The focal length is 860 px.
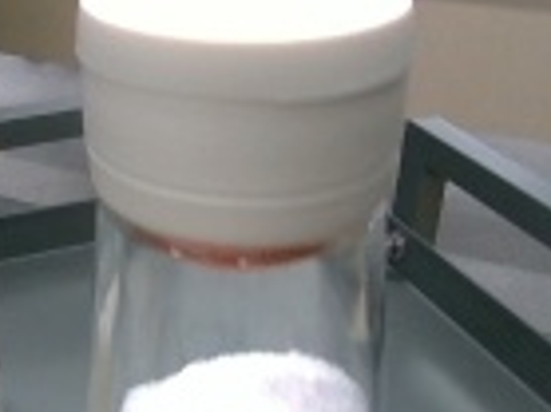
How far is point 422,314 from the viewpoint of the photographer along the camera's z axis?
316 mm

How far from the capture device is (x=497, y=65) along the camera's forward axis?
169.2 centimetres

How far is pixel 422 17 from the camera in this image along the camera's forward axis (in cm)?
169.6

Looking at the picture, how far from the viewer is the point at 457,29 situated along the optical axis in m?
1.684

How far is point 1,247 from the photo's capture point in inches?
13.19

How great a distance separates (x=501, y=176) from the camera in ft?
0.926

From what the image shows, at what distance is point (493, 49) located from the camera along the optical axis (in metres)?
1.679

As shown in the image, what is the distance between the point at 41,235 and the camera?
1.116 ft
